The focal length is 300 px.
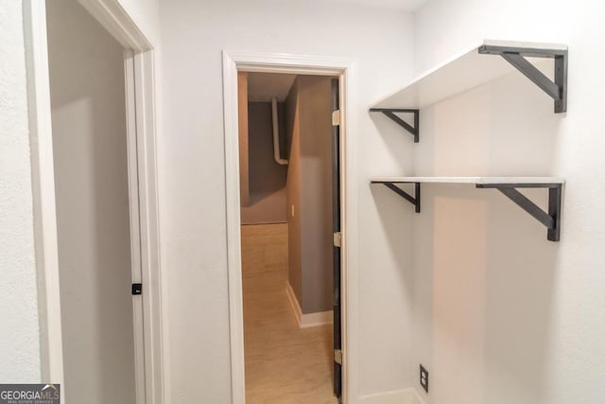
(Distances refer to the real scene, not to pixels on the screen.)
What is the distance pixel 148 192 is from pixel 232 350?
0.94 meters

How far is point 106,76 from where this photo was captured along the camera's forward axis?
4.94ft

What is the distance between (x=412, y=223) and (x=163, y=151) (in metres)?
1.47

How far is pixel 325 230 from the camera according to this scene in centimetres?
287

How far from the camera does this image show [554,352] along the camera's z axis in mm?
1027

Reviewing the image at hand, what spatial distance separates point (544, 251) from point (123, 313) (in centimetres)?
189

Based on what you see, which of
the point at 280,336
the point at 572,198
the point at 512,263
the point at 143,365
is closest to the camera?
the point at 572,198

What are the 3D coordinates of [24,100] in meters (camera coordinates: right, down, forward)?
(-0.51, -0.19, 0.55)

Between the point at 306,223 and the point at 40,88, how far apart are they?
7.83 ft

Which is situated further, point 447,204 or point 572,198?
point 447,204

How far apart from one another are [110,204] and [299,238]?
177 cm

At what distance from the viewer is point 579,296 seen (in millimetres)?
939

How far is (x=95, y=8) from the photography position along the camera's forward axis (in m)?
0.97

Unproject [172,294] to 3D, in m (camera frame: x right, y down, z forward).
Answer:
(-0.67, 0.48, 1.56)

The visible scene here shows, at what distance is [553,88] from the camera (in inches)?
38.1

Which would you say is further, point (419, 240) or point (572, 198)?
point (419, 240)

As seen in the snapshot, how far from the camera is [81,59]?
1477 millimetres

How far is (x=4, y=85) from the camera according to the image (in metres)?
0.51

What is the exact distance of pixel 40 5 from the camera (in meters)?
0.59

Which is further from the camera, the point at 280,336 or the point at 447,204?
the point at 280,336

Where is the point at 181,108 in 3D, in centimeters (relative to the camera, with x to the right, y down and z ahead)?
(-61, -48, 154)

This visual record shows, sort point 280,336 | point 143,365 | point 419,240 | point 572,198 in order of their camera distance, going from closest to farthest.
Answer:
1. point 572,198
2. point 143,365
3. point 419,240
4. point 280,336

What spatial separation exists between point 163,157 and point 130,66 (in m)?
0.42
